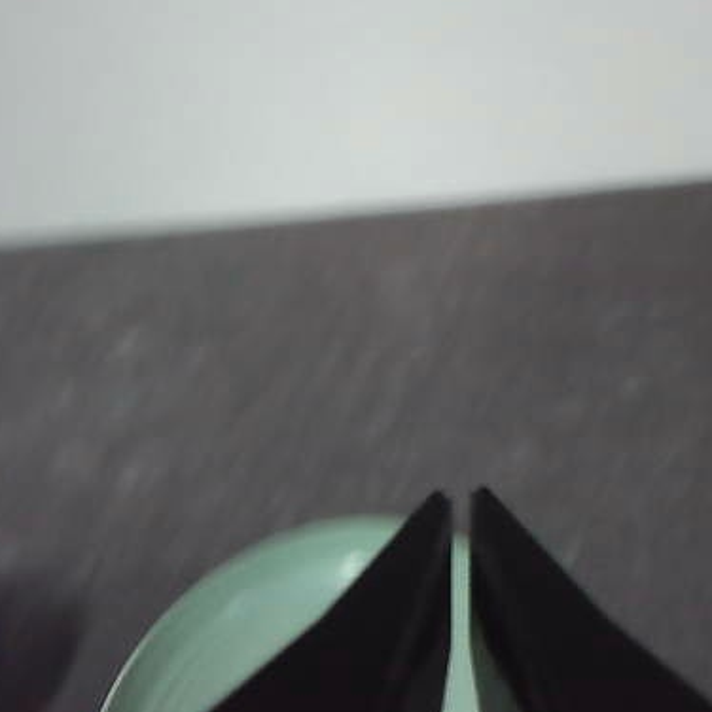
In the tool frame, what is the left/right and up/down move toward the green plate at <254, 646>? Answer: left: 4.0 inches, then down: 9.3 inches
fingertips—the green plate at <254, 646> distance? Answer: 13.7 inches
